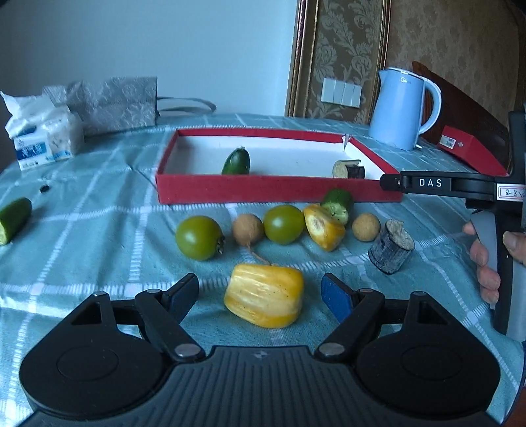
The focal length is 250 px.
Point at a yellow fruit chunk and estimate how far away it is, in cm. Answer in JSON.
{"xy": [265, 305], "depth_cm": 13.6}
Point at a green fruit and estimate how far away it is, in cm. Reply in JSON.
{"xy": [236, 162], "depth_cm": 27.5}
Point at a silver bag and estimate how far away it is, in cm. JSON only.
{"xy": [115, 102], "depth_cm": 42.5}
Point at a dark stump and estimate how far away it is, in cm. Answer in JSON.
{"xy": [391, 251], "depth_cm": 18.0}
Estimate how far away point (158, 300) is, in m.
0.10
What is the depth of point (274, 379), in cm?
4.9
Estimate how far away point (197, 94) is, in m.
0.72
